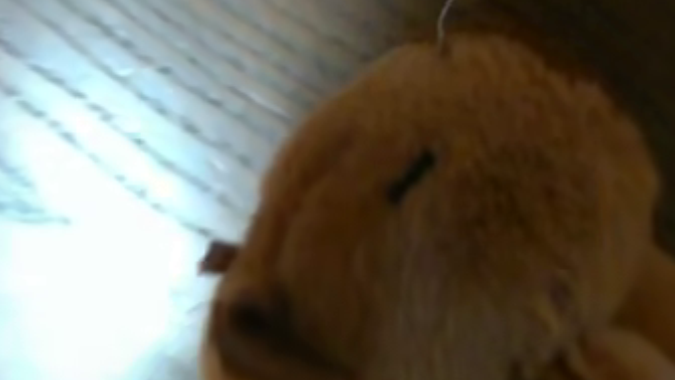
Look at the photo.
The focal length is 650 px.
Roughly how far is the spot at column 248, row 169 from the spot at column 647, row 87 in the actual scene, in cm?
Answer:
roughly 8.0 cm
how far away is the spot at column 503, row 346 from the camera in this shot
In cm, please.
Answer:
It's about 7.5 cm away.
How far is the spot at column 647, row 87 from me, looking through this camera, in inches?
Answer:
I'd say 5.0 in.
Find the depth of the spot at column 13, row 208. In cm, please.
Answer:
14.5 cm or so.
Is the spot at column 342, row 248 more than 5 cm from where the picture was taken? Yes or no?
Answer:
yes
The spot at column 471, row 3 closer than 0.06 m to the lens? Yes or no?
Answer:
no
